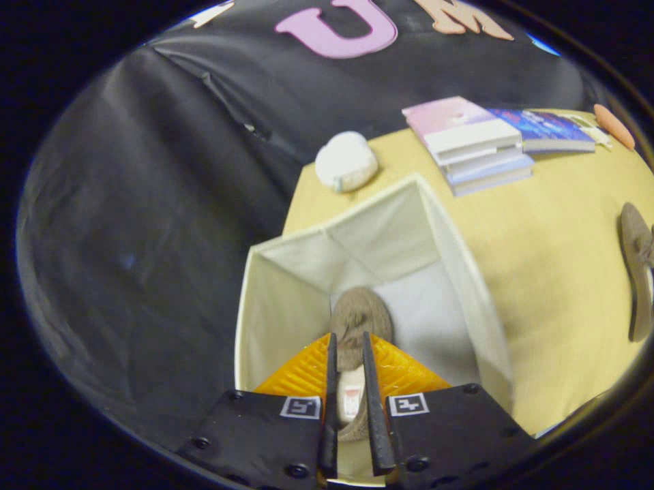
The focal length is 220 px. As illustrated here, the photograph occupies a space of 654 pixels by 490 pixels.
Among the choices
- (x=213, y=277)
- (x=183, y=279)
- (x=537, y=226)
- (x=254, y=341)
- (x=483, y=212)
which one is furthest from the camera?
(x=213, y=277)

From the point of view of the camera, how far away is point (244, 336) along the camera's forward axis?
177mm

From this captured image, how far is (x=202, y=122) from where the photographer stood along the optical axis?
0.497 metres

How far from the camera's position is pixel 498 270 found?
225 millimetres

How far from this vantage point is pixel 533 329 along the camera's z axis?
155 millimetres

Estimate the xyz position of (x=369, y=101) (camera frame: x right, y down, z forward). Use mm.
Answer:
(121, -532, 569)

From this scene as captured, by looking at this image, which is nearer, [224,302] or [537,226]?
[537,226]

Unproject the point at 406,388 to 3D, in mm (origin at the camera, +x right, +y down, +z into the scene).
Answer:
(33, 71, 73)

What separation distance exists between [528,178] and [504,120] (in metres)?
0.151

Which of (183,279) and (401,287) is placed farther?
(183,279)

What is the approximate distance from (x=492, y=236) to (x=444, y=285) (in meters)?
0.112

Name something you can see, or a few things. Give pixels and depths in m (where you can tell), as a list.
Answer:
- brown suede shoe (360, 313): 0.279 m
- cream fabric storage box (453, 273)
- yellow table (555, 286)

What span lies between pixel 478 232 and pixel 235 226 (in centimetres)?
56.0

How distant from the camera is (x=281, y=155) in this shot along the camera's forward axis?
741 mm

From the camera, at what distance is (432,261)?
273mm

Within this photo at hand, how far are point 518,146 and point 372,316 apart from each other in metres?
0.386

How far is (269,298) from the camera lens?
0.760 feet

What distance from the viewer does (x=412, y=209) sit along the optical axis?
19.5cm
